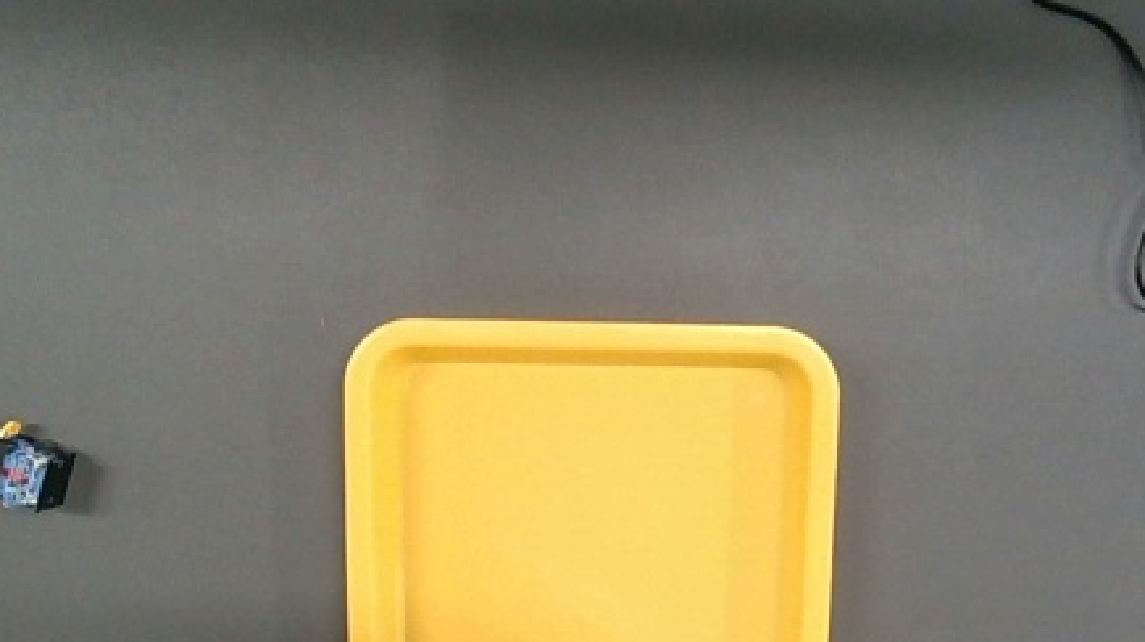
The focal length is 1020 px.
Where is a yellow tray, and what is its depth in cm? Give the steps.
Location: (590, 506)
Edge pixels: (350, 608), (826, 621)
Apparent span = √((826 - 350)² + (621 - 608)²) = 476 px
True span ≈ 26.4 cm
Distance = focal length × true span / apparent span = 1020 × 26.4 / 476 = 56.6 cm
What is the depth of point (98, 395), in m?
0.586
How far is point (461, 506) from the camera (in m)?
0.583
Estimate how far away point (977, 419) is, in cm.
57.0
